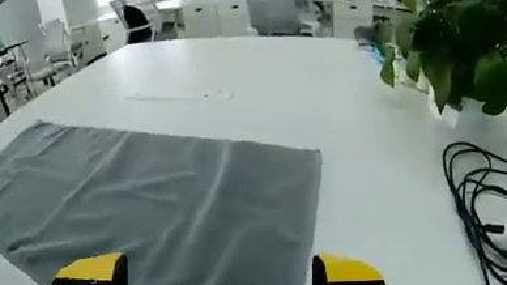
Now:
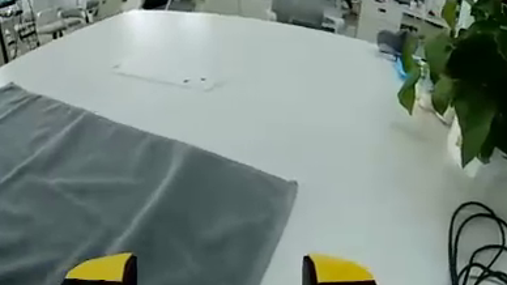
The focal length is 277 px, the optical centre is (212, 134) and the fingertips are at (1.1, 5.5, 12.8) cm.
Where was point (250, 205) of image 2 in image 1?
[289, 175]
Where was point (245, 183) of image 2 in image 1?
[281, 158]
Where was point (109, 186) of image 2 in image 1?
[176, 179]
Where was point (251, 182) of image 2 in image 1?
[285, 156]
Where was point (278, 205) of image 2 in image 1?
[310, 171]
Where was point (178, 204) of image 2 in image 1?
[239, 181]
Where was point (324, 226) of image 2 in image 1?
[349, 181]
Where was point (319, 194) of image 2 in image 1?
[339, 160]
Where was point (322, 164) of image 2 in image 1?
[333, 137]
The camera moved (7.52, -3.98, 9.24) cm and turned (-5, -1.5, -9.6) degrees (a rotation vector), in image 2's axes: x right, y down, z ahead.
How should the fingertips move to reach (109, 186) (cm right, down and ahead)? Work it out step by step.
In image 1: (176, 179)
Lens distortion: too large to triangulate
Depth ≈ 31.8 cm
Right of the camera ≈ -12.7 cm
Down from the camera ≈ 6.3 cm
From the fingertips = (right, down, depth) - fingertips = (-12.7, 6.3, 31.8) - (1.1, 5.5, 12.8) = (-13.8, 0.8, 19.0) cm
Between the fingers? no
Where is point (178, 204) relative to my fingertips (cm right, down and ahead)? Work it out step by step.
In image 1: (239, 181)
Lens distortion: small
Corrected for the turn = (239, 181) rotated by (5, 1.5, 9.6) degrees = (240, 161)
Parallax in x = 240 - 178 = 62 px
Pixels from centre = 240 - 212 = 28 px
Depth = (focal length * move right - pixels from centre * move ahead) / parallax = (277 * 7.52 - 28 * 9.24) / 62 = (2083.04 - 258.72) / 62 = 1824.32 / 62 = 29.4 cm
Right of the camera ≈ -3.8 cm
Down from the camera ≈ 7.6 cm
From the fingertips = (right, down, depth) - fingertips = (-3.8, 7.6, 29.4) - (1.1, 5.5, 12.8) = (-4.9, 2.1, 16.6) cm
Between the fingers? no
